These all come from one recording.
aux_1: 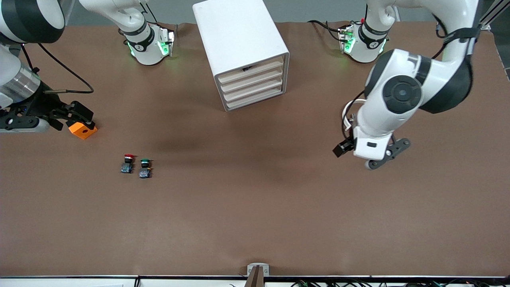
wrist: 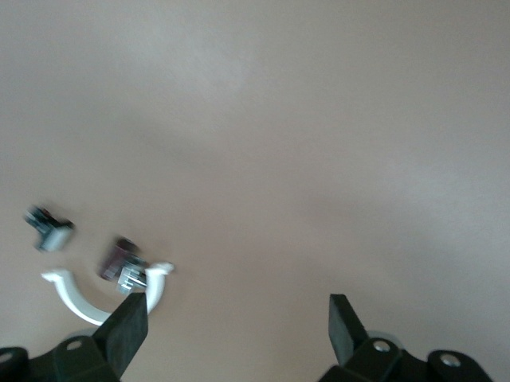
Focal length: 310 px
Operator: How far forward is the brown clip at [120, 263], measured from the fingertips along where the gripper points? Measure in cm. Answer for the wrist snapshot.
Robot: 28.1 centimeters
